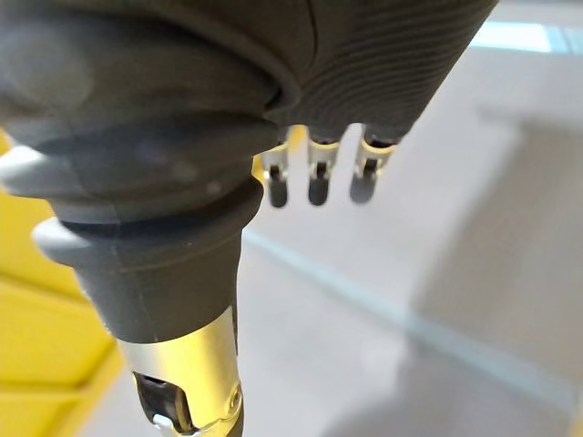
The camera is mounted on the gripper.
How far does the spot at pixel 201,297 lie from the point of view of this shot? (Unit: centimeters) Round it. In this image, the depth of the spot at pixel 201,297 is roughly 7 cm.
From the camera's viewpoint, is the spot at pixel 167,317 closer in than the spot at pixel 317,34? no
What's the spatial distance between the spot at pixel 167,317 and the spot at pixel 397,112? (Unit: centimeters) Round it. Measured point to point, the spot at pixel 167,317 and the spot at pixel 397,112 are 8 cm apart.
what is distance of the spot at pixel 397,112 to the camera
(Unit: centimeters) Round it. From the lens, the spot at pixel 397,112 is about 8 cm away.
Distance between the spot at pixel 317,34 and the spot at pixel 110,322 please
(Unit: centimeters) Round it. The actual distance between the spot at pixel 317,34 and the spot at pixel 110,322 is close to 8 cm.
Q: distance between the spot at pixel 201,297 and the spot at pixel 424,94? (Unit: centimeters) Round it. The direct distance between the spot at pixel 201,297 and the spot at pixel 424,94 works out to 8 cm.
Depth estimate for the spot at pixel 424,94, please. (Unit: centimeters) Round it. The camera is separated from the spot at pixel 424,94 by 8 cm.
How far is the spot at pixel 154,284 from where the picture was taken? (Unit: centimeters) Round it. Looking through the camera, the spot at pixel 154,284 is about 6 cm away.
